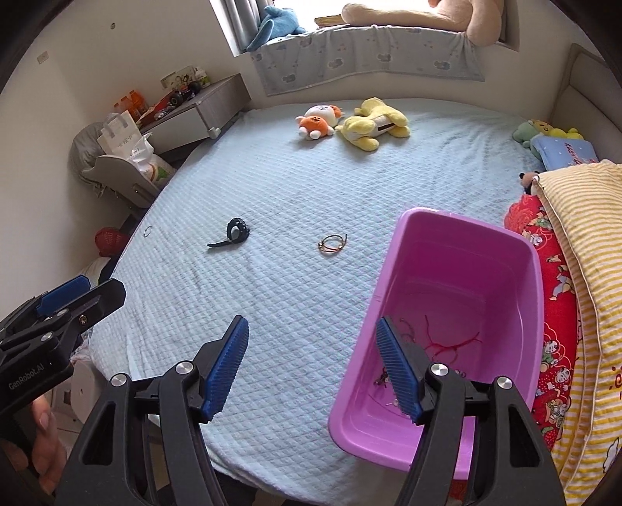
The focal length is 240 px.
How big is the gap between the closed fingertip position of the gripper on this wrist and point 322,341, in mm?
348

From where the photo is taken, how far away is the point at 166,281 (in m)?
0.640

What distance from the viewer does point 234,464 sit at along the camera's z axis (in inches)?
13.46

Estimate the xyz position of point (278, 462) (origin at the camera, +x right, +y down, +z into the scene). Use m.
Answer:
(-0.065, 0.378, 0.341)

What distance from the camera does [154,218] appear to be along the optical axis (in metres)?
0.829

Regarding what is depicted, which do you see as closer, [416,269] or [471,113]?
[416,269]

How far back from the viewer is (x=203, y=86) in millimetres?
1003

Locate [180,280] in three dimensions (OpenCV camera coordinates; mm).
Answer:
(-388, 42, 626)

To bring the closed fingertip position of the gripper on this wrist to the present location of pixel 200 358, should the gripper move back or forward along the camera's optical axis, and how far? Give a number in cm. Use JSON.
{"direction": "back", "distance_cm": 4.4}

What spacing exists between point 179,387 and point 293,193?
0.678 metres

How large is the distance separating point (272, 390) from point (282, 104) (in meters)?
1.352

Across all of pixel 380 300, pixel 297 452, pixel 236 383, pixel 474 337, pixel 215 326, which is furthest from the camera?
pixel 215 326

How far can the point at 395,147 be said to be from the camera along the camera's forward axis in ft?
2.334

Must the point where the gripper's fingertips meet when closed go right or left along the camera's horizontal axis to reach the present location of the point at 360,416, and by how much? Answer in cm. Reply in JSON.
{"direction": "right", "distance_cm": 8.5}

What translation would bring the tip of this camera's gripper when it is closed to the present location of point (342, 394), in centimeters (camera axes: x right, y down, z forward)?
(3.2, 10.7, 11.0)

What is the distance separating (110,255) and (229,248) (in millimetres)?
1094

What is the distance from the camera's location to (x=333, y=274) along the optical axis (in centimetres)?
53.0

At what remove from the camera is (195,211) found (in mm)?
769

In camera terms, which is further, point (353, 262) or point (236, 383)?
point (353, 262)

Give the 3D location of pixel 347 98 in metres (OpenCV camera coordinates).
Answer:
(0.179, -0.865, 1.009)

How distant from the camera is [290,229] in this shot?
0.621 m

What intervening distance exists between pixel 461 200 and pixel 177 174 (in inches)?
46.00

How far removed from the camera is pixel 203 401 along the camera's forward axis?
0.217 ft

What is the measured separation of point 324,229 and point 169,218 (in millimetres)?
625

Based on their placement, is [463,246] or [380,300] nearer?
[380,300]

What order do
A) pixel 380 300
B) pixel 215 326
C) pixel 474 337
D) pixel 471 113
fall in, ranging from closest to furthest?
pixel 380 300, pixel 474 337, pixel 215 326, pixel 471 113

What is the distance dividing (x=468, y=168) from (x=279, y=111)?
948 millimetres
